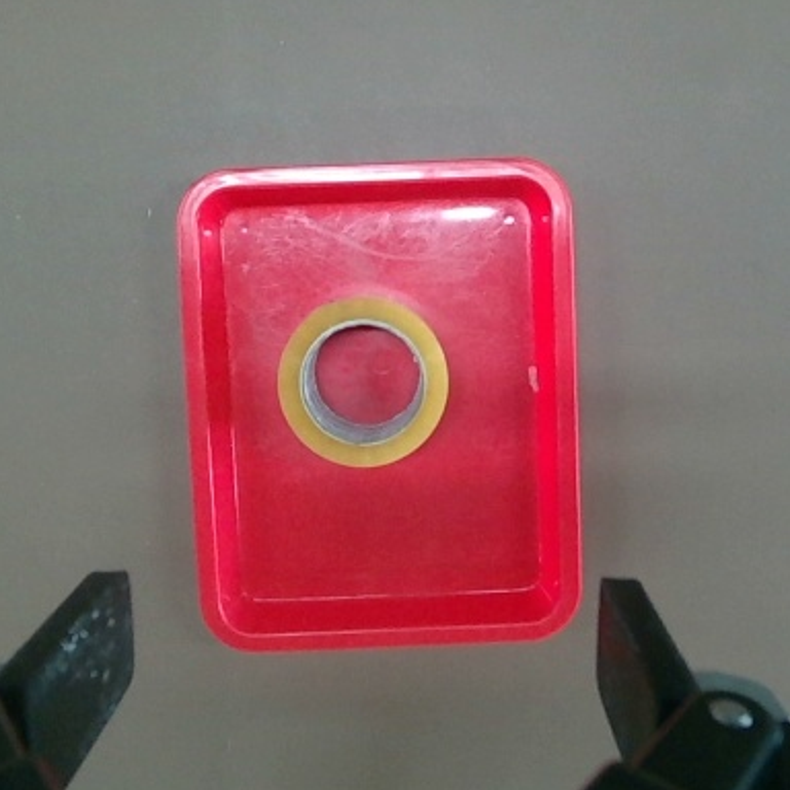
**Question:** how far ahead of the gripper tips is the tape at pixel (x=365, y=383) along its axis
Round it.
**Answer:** 0.41m in the pointing direction.

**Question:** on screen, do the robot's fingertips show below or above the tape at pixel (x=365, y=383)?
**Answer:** The robot's fingertips appear below the tape at pixel (x=365, y=383) in the camera image.

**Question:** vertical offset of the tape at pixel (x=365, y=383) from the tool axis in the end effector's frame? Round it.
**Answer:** It's 0.04m down in the gripper's frame.

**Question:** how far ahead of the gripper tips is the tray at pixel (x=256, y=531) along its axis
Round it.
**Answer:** 0.40m in the pointing direction.

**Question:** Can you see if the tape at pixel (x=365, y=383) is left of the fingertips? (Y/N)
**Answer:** Y

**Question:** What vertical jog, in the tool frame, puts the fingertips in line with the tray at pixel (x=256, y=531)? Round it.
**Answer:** Go 0.15m down.

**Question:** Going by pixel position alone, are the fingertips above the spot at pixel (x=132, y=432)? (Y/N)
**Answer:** N.

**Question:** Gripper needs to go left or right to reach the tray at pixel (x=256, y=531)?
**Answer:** I'd say left.

